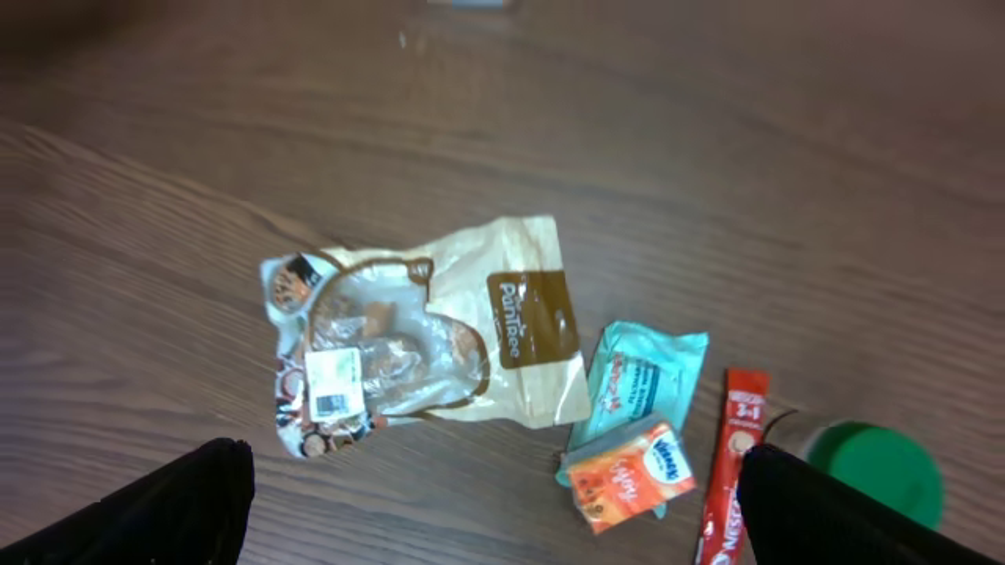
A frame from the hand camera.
In physical terms, which is narrower: the snack bag seen at (630, 470) or the packet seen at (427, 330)?
Answer: snack bag
The snack bag seen at (630, 470) doesn't move. Which way, right or left, does the packet need to travel in the image to reach it?
Answer: right
Is the white barcode label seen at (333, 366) under 5cm across? (Y/N)
Answer: Y.
right or left: to end up in the horizontal centre of the frame, which way does the white barcode label move?
Answer: right
Tell me whether the white barcode label needs to go down or up in the image to reach the snack bag seen at (630, 470).
Answer: down
